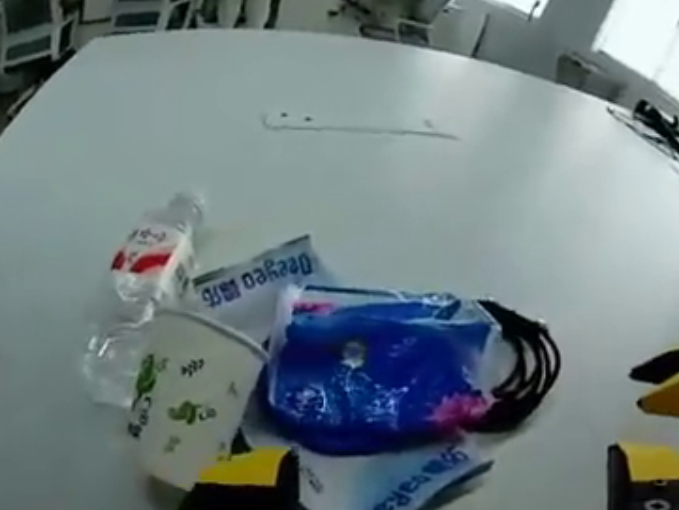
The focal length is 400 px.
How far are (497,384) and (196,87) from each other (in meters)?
0.598

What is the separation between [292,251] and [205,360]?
0.139 metres

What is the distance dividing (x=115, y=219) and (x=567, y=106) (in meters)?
1.156

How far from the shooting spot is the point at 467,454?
207mm

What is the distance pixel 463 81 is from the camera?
33.90 inches

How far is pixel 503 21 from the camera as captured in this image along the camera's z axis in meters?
3.012

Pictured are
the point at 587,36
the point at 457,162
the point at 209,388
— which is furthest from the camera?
the point at 587,36

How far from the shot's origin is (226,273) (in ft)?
0.926

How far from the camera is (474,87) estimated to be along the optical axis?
2.748ft

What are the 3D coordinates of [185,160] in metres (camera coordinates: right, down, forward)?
(-0.179, -0.104, 0.417)

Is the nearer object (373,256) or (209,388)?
(209,388)

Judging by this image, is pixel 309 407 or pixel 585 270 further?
pixel 585 270

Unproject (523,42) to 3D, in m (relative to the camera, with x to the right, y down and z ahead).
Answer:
(1.466, -1.901, 2.829)

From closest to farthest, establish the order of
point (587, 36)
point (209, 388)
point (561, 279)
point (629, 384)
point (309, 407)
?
point (209, 388), point (309, 407), point (629, 384), point (561, 279), point (587, 36)

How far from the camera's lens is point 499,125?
0.679 meters

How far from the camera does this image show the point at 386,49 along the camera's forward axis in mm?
943

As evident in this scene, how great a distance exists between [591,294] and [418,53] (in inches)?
34.64

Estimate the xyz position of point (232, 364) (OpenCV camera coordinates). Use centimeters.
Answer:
(-5.4, 5.0, 18.2)

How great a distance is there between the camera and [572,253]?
16.05 inches

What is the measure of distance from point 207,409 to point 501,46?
3.806m

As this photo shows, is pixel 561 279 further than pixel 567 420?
Yes

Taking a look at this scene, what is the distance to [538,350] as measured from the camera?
272mm
